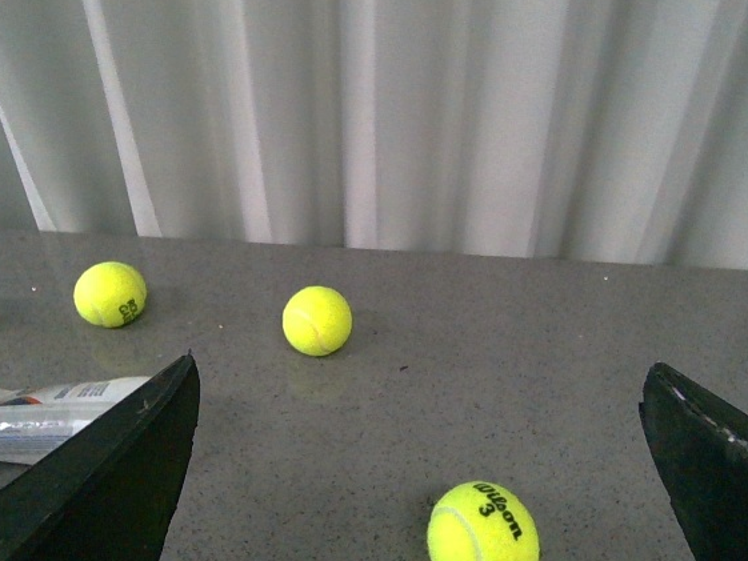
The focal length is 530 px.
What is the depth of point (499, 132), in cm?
63.4
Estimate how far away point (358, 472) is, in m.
0.414
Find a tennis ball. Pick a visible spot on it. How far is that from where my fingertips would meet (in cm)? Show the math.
Where the fingertips would meet: at (410, 375), depth ≈ 10.0 cm
Tennis ball: at (482, 528), depth ≈ 31.0 cm
Ahead = object depth - fingertip depth = 31.0 - 10.0 = 21.0 cm
Right of the fingertips ≈ 5.9 cm
Down from the fingertips ≈ 13.8 cm
Total distance = √(ahead² + right² + down²) = √(21.0² + 5.9² + 13.8²) = 25.8 cm
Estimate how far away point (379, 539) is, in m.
0.366
